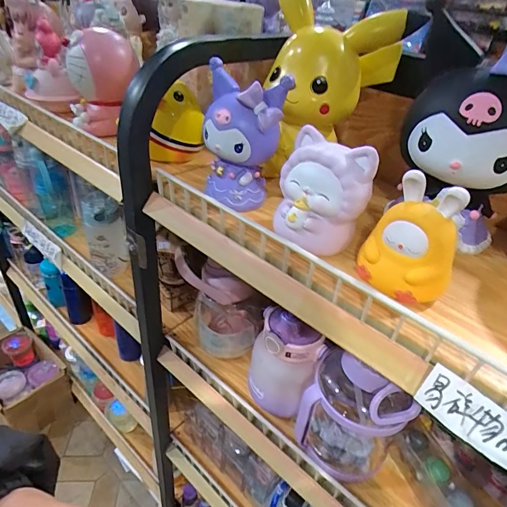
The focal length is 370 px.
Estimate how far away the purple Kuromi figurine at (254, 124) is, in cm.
44.1
